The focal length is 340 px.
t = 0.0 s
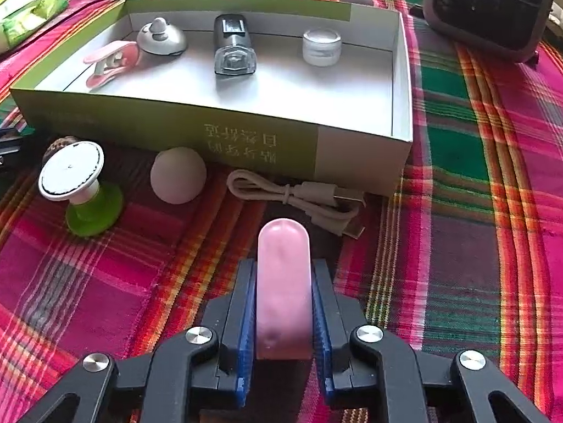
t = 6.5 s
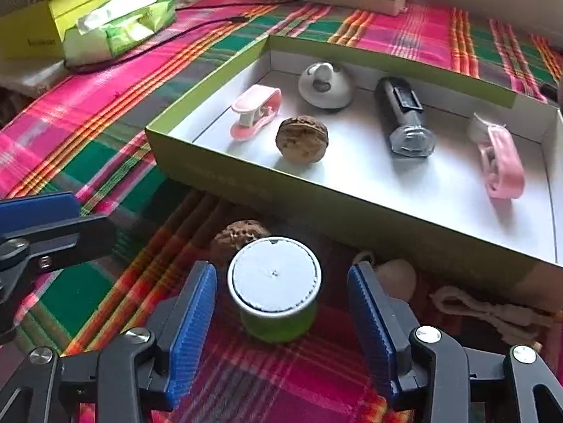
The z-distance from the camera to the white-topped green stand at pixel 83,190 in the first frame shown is twelve centimetres.
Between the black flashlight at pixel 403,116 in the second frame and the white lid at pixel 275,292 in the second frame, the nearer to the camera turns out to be the white lid.
